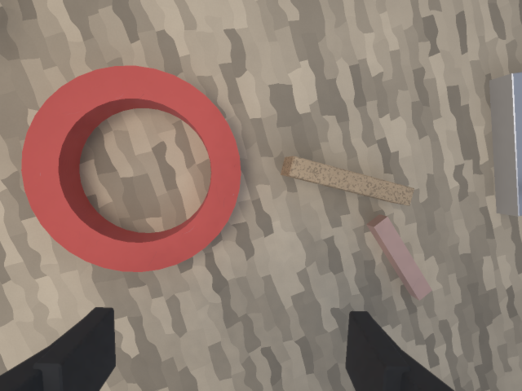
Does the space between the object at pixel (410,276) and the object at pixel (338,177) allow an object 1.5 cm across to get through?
No.
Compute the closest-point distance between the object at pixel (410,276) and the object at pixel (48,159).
9.8 cm.
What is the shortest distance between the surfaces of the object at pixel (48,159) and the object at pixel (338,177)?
2.9 cm.
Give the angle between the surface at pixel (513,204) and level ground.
89 deg.
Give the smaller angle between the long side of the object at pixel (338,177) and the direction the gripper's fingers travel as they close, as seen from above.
12 deg.
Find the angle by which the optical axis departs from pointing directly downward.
12 deg.
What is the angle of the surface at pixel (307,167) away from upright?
90 deg.
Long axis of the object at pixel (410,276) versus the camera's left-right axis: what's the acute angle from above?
55 deg.
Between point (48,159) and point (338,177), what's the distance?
15.7 cm.
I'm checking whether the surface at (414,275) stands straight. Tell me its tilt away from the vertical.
90 deg.
